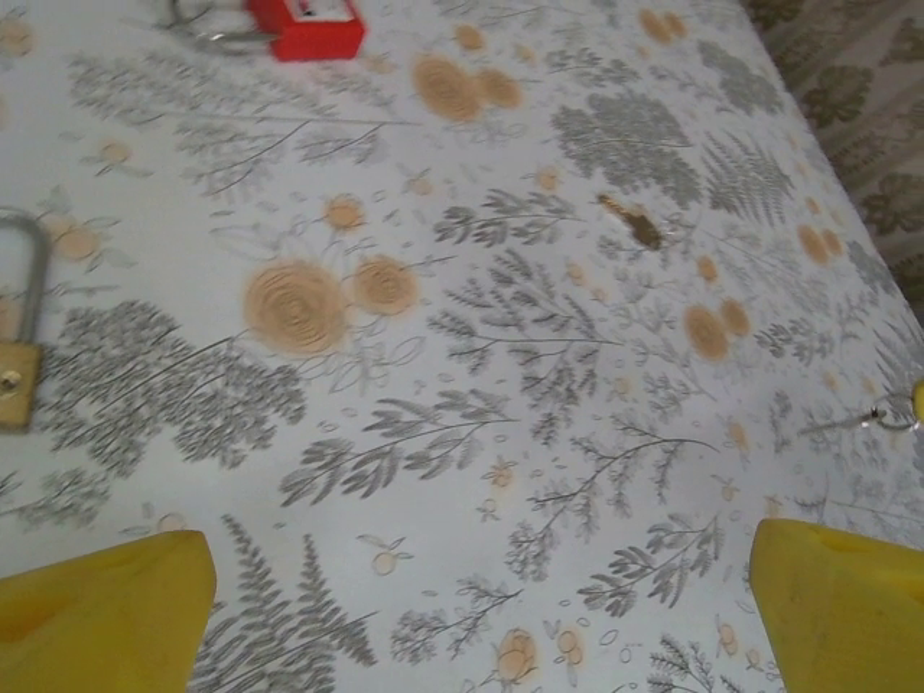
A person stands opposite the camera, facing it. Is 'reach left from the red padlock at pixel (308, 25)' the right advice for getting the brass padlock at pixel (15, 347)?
no
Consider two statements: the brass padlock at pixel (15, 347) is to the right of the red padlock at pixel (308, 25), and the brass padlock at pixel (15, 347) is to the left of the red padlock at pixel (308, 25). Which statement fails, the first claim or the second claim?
the first claim
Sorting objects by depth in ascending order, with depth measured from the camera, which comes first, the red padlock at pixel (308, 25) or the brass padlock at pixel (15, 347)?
the brass padlock
